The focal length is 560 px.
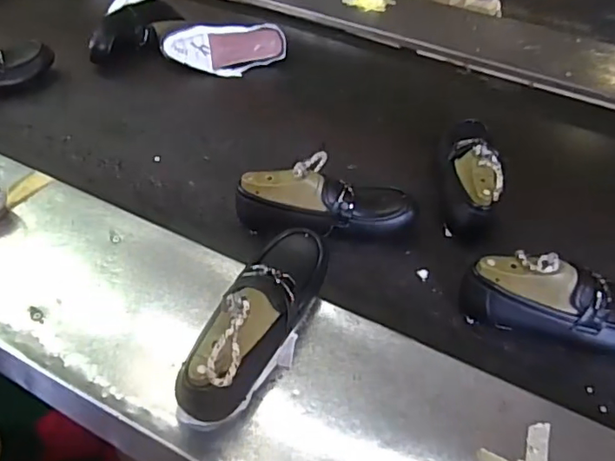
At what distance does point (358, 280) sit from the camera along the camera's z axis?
2.412 feet

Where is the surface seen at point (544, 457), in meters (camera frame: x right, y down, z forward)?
(0.220, 0.211, 0.538)

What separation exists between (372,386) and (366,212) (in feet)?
0.777

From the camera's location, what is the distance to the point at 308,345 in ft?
2.010

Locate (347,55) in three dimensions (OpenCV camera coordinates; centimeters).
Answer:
(8.1, -35.5, 111.9)

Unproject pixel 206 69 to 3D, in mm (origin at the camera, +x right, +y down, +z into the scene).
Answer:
(-193, -307, 1041)

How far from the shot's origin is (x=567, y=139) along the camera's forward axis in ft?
3.168

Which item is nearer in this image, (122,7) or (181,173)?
(181,173)

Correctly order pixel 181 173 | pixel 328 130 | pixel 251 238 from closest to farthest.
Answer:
pixel 251 238 < pixel 181 173 < pixel 328 130

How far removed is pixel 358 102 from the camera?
3.274 ft

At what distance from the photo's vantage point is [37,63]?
0.975m

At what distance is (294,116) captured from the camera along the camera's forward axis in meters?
0.951

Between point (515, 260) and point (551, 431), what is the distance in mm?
187

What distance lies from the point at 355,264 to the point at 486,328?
17.9cm

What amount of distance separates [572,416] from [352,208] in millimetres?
333

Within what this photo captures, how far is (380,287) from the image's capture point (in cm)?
72.9

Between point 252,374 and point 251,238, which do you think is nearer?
point 252,374

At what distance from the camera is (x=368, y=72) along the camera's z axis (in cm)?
108.4

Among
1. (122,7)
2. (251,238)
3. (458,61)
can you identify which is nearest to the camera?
(251,238)

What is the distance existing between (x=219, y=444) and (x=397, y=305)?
292 millimetres

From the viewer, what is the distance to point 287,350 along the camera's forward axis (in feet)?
1.970

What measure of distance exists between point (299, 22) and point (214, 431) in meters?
0.922
